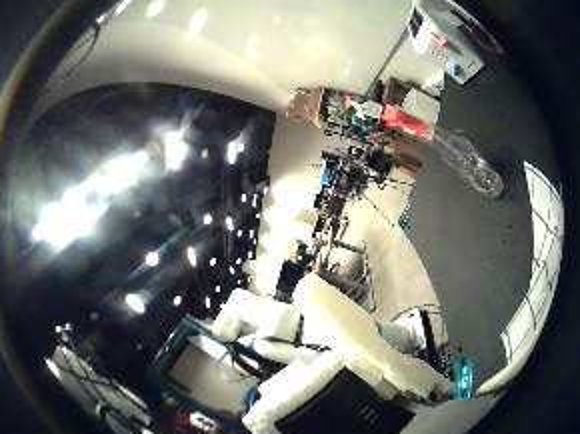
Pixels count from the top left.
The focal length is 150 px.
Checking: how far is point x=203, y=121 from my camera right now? 8.3 ft
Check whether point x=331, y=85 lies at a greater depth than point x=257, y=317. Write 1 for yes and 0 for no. 1
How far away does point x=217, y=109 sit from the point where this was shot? 8.8 ft
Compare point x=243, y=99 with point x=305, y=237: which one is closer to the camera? point x=243, y=99
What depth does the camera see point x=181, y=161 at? 7.7 ft
